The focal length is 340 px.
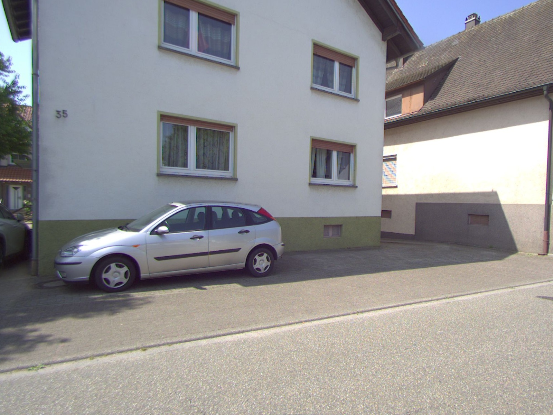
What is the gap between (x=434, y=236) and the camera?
1416 centimetres

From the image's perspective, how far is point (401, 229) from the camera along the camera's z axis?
618 inches

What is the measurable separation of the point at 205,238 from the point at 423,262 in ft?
18.2

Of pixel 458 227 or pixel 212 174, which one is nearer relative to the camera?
pixel 212 174

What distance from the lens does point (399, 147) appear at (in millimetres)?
15833

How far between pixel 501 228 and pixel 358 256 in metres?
6.42

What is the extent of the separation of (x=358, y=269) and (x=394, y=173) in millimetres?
9823

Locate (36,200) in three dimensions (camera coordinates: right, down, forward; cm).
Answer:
(-458, -13, 681)

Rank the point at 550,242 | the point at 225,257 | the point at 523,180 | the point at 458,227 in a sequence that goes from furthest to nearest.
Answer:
1. the point at 458,227
2. the point at 523,180
3. the point at 550,242
4. the point at 225,257

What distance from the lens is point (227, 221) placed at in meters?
7.86

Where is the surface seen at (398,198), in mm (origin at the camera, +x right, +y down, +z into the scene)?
(5819, -424, 15920)

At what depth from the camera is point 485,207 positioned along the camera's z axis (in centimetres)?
1238

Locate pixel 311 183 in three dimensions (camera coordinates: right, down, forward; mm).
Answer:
(1082, -694, 10306)

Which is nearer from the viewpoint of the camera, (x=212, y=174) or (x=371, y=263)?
(x=371, y=263)

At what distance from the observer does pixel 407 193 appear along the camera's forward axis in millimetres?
15459

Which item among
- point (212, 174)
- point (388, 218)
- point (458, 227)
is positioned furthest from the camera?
point (388, 218)

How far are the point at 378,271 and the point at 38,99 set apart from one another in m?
7.56

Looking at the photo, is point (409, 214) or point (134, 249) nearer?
point (134, 249)

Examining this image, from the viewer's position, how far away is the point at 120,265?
566 centimetres

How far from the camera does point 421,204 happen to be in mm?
14763

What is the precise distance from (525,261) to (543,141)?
172 inches

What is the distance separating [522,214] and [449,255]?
4043mm

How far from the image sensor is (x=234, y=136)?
8.90m
